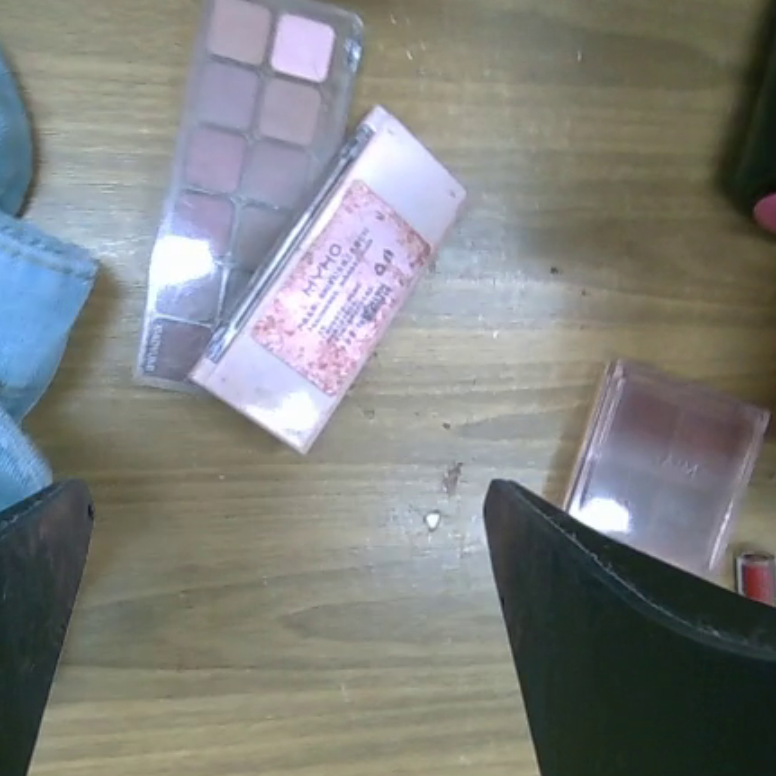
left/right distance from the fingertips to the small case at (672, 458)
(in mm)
139 millimeters right
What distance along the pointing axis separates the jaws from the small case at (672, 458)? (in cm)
7.1 centimeters
